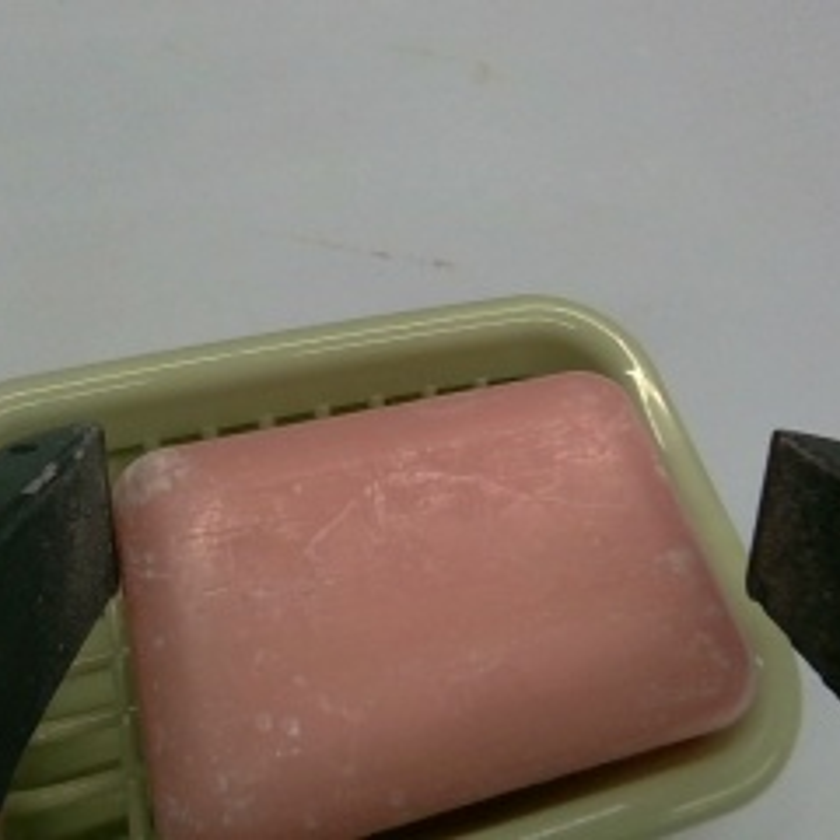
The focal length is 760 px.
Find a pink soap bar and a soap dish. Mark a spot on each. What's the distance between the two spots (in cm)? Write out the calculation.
Pink soap bar: at (432, 621), depth ≈ 9.3 cm
Soap dish: at (218, 390), depth ≈ 12.4 cm
Offset across the image ≈ 4.3 cm
Depth offset = 12.4 - 9.3 = 3.1 cm
Straight-line distance = √(offset across the image² + depth offset²) = √(4.3² + 3.1²) = 5.3 cm
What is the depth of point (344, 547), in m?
0.096
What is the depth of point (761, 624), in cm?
10.2
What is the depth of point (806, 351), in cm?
17.5
